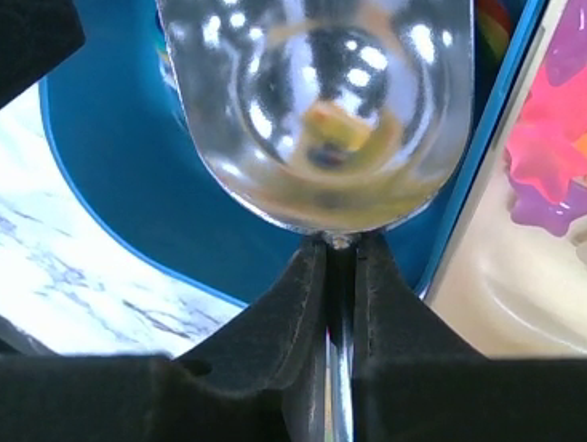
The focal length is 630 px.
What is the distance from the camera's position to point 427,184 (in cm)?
12.3

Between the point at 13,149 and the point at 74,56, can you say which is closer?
the point at 74,56

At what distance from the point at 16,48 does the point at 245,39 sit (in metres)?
0.044

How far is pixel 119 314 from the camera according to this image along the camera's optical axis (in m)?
0.277

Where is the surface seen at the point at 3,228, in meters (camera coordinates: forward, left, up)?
(0.276, 0.118, -0.002)

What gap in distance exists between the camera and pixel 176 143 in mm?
178

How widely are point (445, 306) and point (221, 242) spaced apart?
0.065 metres

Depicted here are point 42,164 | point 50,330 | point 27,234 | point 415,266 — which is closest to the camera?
point 415,266

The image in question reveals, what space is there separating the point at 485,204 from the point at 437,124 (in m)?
0.052

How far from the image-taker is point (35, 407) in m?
0.035

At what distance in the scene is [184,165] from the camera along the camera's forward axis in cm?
17.8

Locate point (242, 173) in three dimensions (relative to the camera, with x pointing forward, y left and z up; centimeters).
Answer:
(13.0, 1.0, 1.0)

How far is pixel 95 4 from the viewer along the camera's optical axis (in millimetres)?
151

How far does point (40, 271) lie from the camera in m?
0.282

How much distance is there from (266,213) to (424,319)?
50 millimetres

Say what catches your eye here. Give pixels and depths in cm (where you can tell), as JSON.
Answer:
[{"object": "blue tray", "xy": [90, 20]}, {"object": "metal scoop", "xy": [307, 20], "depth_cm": 11.2}]

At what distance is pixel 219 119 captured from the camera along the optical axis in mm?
125

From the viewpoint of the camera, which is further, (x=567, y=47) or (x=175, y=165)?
(x=175, y=165)
